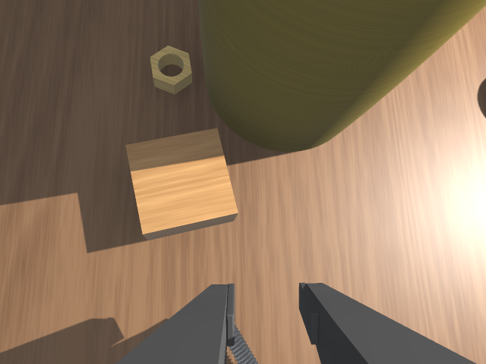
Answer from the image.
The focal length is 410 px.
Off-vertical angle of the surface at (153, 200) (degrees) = 90
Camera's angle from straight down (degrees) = 16
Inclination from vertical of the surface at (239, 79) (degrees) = 3
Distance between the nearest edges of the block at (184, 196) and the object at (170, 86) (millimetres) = 31
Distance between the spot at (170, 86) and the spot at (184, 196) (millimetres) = 61
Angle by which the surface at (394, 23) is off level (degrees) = 89
